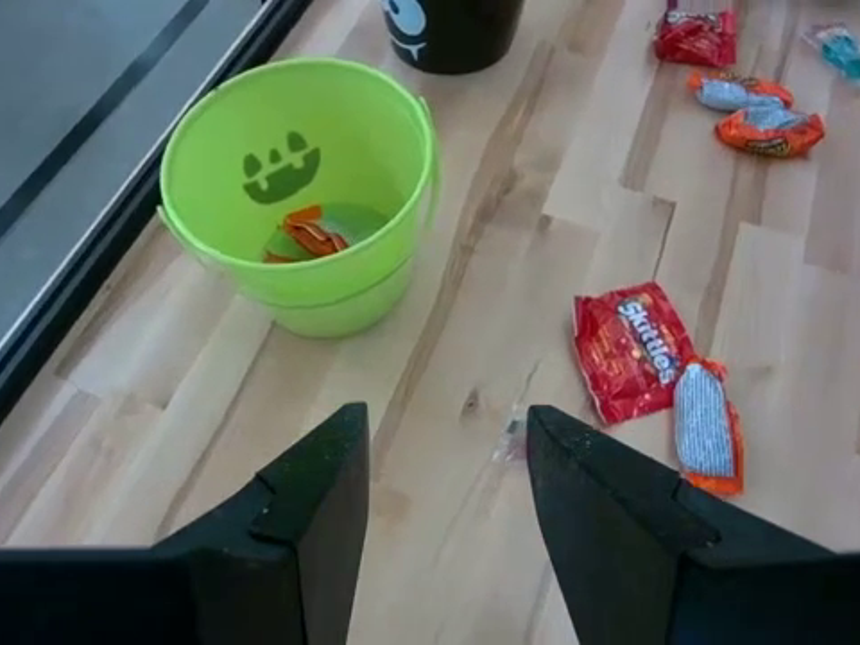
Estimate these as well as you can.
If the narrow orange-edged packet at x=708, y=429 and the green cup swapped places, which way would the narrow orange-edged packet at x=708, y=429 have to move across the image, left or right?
left
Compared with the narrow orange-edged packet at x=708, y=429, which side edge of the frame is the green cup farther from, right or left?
right
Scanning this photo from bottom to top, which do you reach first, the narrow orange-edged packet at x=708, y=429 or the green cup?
the narrow orange-edged packet
